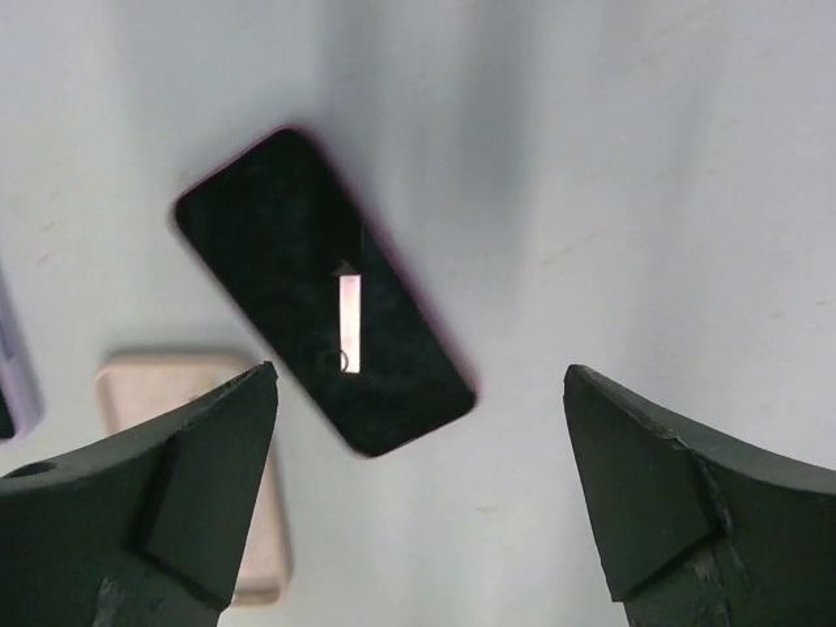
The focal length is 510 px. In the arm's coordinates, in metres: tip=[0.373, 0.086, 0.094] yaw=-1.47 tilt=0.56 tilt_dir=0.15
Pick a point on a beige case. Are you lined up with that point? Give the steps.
Beige case: at (137, 385)
Where the gripper would land: (427, 300)
Offset right in the picture ≈ -0.138 m
Offset up in the picture ≈ -0.042 m
Picture right, in the arm's axes = (cos(yaw), sin(yaw)) = (cos(-1.47), sin(-1.47)) = (0.101, -0.995)
Picture up, in the arm's axes = (-sin(yaw), cos(yaw)) = (0.995, 0.101)
Move = offset right × picture right + offset up × picture up = -0.138 × (0.101, -0.995) + (-0.042) × (0.995, 0.101) = (-0.056, 0.133) m
New position = tip + move = (0.373, 0.086) + (-0.056, 0.133) = (0.317, 0.219) m
Length of the move = √((-0.056)² + 0.133²) = 0.144 m
Lined up (within 0.02 m)? 0.144 ≥ 0.02, so no
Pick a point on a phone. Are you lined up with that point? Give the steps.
Phone: at (271, 222)
Where the gripper would land: (427, 300)
Offset right in the picture ≈ -0.061 m
Offset up in the picture ≈ 0.035 m
Picture right, in the arm's axes = (cos(yaw), sin(yaw)) = (cos(-1.47), sin(-1.47)) = (0.101, -0.995)
Picture up, in the arm's axes = (-sin(yaw), cos(yaw)) = (0.995, 0.101)
Move = offset right × picture right + offset up × picture up = -0.061 × (0.101, -0.995) + 0.035 × (0.995, 0.101) = (0.029, 0.064) m
New position = tip + move = (0.373, 0.086) + (0.029, 0.064) = (0.402, 0.150) m
Length of the move = √(0.029² + 0.064²) = 0.070 m
Lined up (within 0.02 m)? 0.070 ≥ 0.02, so no
